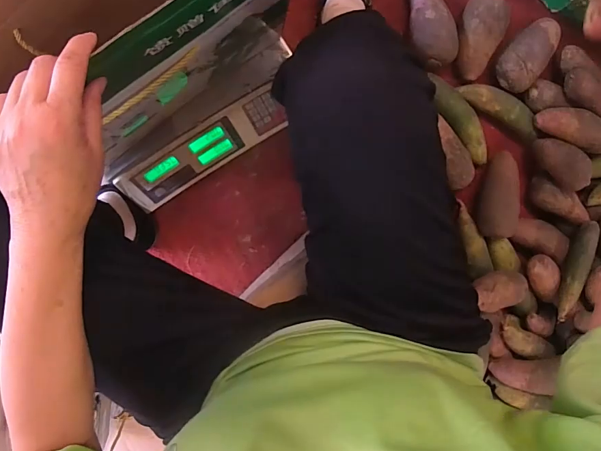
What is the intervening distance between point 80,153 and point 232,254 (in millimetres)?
509

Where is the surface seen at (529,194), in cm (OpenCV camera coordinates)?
(42.9, -5.8, 70.2)

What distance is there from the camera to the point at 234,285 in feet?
2.397

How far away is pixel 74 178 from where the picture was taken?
0.719 feet

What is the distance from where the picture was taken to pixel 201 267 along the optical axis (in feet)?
2.335

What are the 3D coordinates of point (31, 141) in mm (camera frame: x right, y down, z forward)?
(-149, -47, 196)

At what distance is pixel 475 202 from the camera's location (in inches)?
28.61

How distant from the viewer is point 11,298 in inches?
8.96

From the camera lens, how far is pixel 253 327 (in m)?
0.420

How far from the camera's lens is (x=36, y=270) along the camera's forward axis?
225mm

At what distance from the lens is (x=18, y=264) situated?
0.733ft

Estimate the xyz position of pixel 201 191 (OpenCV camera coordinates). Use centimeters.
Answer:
(-16.2, -5.6, 67.8)

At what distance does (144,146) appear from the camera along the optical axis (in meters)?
0.549
